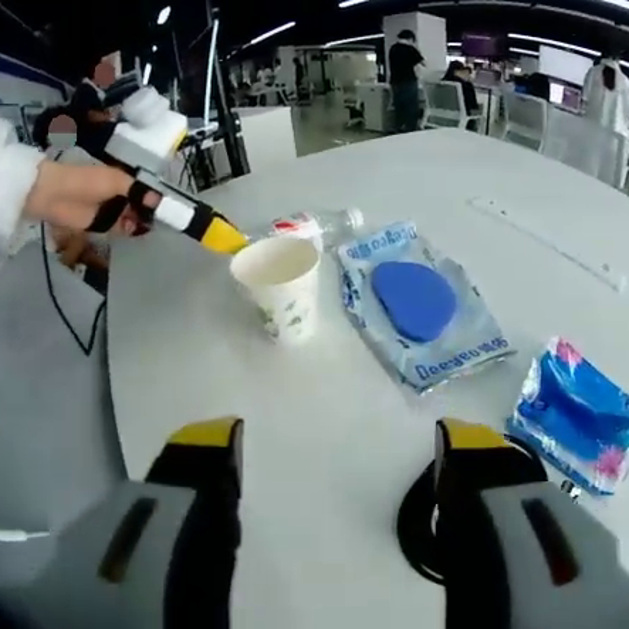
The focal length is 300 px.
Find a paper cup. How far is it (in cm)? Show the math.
Location: (276, 270)
Edge pixels: (262, 241), (314, 328)
Span in pixels = √((314 - 262)² + (328 - 241)²) = 101 px
True span ≈ 9.2 cm
Depth = focal length · true span / span in pixels = 300 · 9.2 / 101 = 27.3 cm
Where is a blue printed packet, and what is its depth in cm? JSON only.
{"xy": [472, 341], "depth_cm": 24.2}
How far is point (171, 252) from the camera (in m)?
0.425
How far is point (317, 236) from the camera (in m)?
0.336
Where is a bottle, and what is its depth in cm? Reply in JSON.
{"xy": [327, 227], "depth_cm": 34.6}
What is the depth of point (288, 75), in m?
4.415
